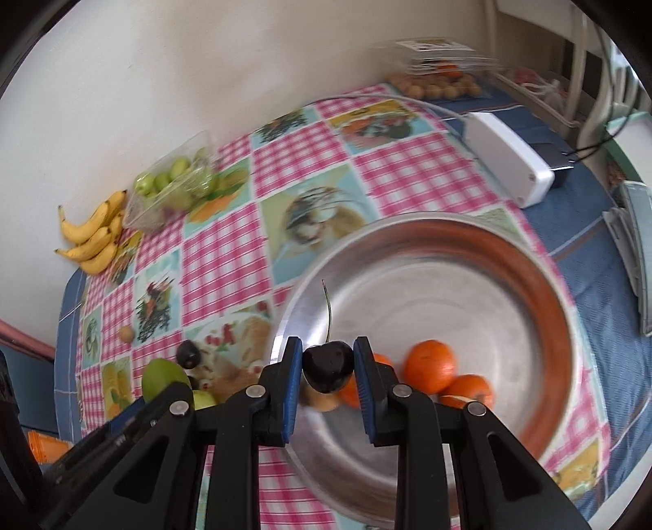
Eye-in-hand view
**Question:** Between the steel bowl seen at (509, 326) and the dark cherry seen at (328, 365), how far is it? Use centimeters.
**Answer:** 14.8 centimeters

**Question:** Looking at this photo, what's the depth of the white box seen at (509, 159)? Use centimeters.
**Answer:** 17.3 centimeters

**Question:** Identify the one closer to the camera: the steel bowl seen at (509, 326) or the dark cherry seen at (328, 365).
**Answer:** The dark cherry

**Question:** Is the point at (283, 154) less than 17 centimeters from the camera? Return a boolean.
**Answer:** False

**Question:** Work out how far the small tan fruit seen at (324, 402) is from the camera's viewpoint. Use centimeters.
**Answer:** 16.0 centimeters

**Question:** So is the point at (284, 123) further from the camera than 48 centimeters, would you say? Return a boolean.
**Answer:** False

